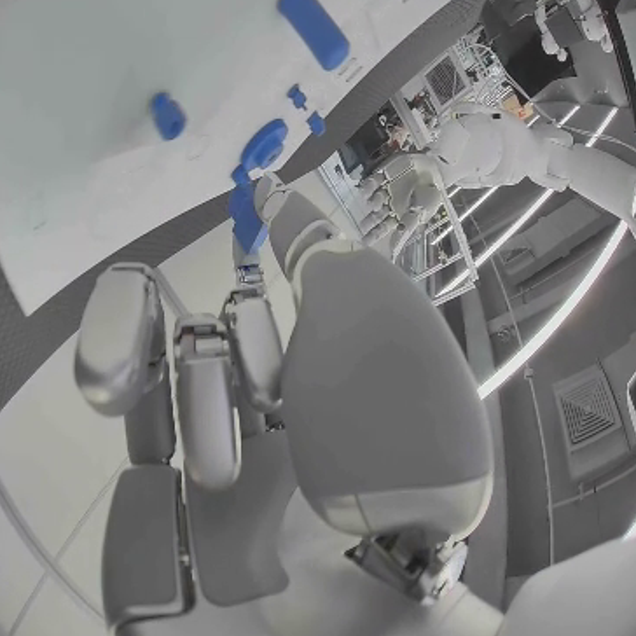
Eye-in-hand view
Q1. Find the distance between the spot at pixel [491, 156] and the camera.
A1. About 24.8 cm.

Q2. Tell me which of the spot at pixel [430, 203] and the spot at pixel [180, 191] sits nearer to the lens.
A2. The spot at pixel [180, 191].

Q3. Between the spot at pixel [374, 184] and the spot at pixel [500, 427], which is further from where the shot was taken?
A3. The spot at pixel [500, 427].

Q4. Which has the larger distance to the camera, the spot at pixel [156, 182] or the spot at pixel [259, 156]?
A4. The spot at pixel [259, 156].

